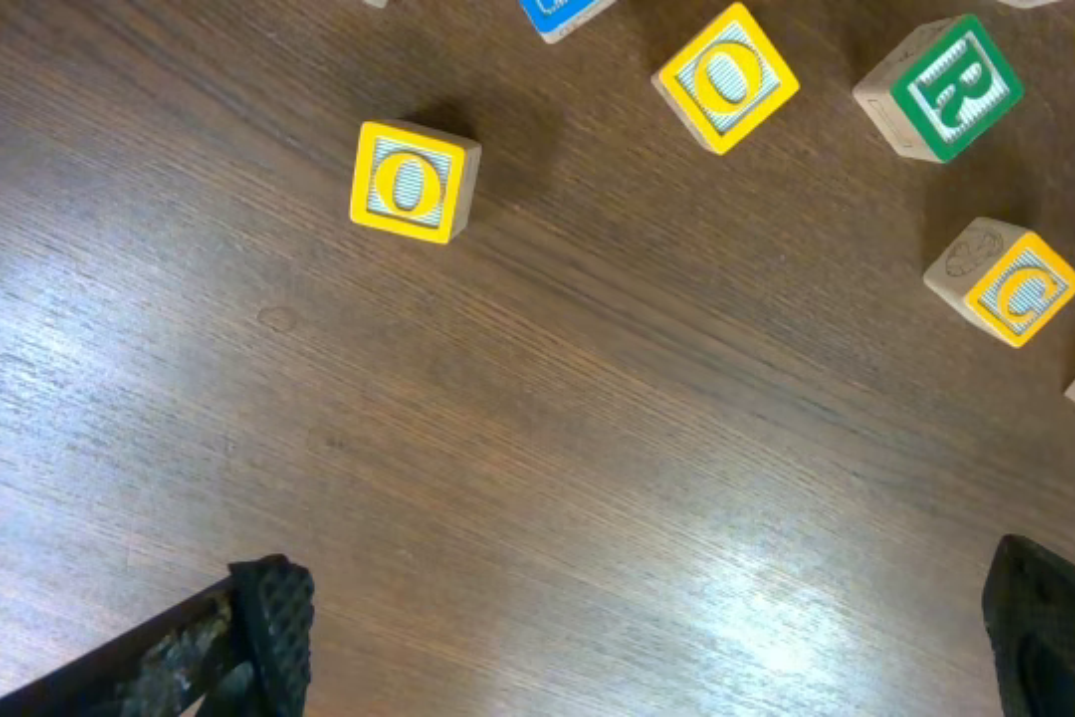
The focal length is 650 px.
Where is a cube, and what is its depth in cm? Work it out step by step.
Location: (417, 166)
Opposite edges: (401, 233), (424, 128)
Span in pixels = sqrt((424 - 401)^2 + (233 - 128)^2) = 107 px
Actual span ≈ 3.2 cm
Depth = focal length * actual span / span in pixels = 650 * 3.2 / 107 = 19.4 cm
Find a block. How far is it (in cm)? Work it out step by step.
Location: (727, 82)
Opposite edges: (682, 119), (769, 44)
Span in pixels = sqrt((769 - 682)^2 + (119 - 44)^2) = 115 px
Actual span ≈ 3.2 cm
Depth = focal length * actual span / span in pixels = 650 * 3.2 / 115 = 18.1 cm
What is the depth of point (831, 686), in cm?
31.2
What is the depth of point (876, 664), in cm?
30.8
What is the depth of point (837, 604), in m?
0.294
